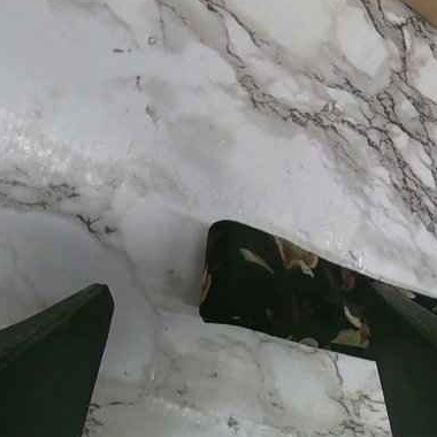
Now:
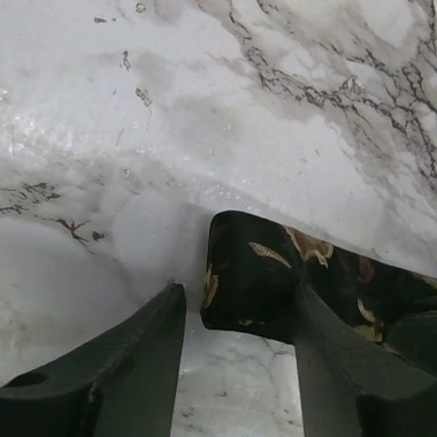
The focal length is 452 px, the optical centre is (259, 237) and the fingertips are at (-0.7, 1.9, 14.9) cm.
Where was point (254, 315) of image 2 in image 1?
[243, 313]
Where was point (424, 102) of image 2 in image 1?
[397, 124]
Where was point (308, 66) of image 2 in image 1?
[294, 91]
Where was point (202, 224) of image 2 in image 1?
[200, 225]
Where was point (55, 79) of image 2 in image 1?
[79, 98]
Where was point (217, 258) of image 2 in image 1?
[212, 260]
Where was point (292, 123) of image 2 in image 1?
[279, 139]
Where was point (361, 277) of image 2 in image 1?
[344, 286]
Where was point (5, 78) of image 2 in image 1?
[38, 96]
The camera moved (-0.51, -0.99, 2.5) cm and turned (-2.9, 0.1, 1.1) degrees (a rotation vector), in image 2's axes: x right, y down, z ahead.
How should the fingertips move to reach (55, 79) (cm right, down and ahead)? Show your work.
Match in image 1: (79, 98)
Lens distortion: small
Corrected for the turn = (79, 98) rotated by (2.9, -0.1, -1.1) degrees = (72, 76)
Disparity in x = 72 - 55 = 17 px
Pixels from centre = 72 - 259 = -187 px
Depth = (focal length · move right - pixels from centre · move ahead) / disparity = (452 · (-0.51) - (-187) · 2.5) / 17 = (-230.52 - (-467.5)) / 17 = 236.98 / 17 = 13.9 cm
Right of the camera = (x - centre x) · depth / focal length = (55 - 259) · 13.9 / 452 = -6.3 cm
Down from the camera = (y - centre y) · depth / focal length = (79 - 237) · 13.9 / 452 = -4.9 cm
From the fingertips = (right, down, depth) - fingertips = (-6.3, -4.9, 13.9) - (-0.7, 1.9, 14.9) = (-5.6, -6.8, -1.0) cm
Between the fingers? no
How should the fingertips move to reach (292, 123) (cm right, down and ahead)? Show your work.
Match in image 1: (279, 139)
Lens distortion: small
Corrected for the turn = (279, 139) rotated by (2.9, -0.1, -1.1) degrees = (276, 114)
Disparity in x = 276 - 292 = -16 px
Pixels from centre = 276 - 259 = 17 px
Depth = (focal length · move right - pixels from centre · move ahead) / disparity = (452 · (-0.51) - 17 · 2.5) / (-16) = (-230.52 - 42.5) / (-16) = -273.02 / (-16) = 17.1 cm
Right of the camera = (x - centre x) · depth / focal length = (292 - 259) · 17.1 / 452 = 1.2 cm
Down from the camera = (y - centre y) · depth / focal length = (123 - 237) · 17.1 / 452 = -4.3 cm
From the fingertips = (right, down, depth) - fingertips = (1.2, -4.3, 17.1) - (-0.7, 1.9, 14.9) = (1.9, -6.2, 2.2) cm
Between the fingers? no
